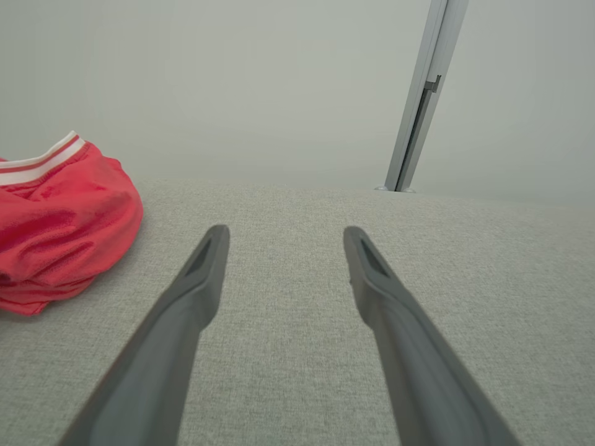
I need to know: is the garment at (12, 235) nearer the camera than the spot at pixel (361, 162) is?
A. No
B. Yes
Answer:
B
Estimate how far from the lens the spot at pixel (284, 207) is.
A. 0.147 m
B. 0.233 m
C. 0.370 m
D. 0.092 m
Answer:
C
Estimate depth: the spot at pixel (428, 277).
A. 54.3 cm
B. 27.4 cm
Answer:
B
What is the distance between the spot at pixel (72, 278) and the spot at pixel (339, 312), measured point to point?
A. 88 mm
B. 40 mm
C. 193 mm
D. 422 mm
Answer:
C
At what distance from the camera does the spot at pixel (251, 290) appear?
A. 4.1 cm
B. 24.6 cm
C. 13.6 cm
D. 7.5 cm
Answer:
B
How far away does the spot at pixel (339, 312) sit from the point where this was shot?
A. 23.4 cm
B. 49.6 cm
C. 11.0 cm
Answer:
A
